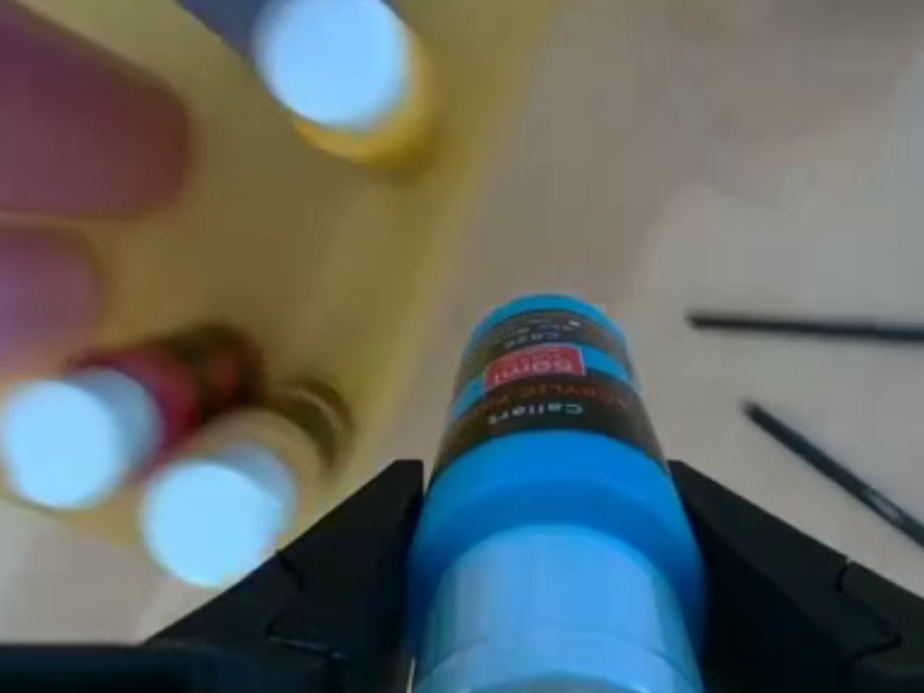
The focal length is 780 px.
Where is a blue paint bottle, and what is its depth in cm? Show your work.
Location: (557, 566)
Edges: (417, 539), (694, 539)
Apparent span = 694 − 417 = 277 px
Physical span ≈ 2.8 cm
Distance = focal length × physical span ÷ apparent span = 780 × 2.8 ÷ 277 = 7.9 cm
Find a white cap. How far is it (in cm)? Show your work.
Location: (80, 422)
Edges: (64, 378), (96, 504)
Apparent span = √((96 − 64)² + (504 − 378)²) = 130 px
Physical span ≈ 2.7 cm
Distance = focal length × physical span ÷ apparent span = 780 × 2.7 ÷ 130 = 16.2 cm
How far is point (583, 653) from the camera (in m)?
0.06
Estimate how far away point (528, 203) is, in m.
0.25
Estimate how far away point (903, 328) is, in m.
0.25
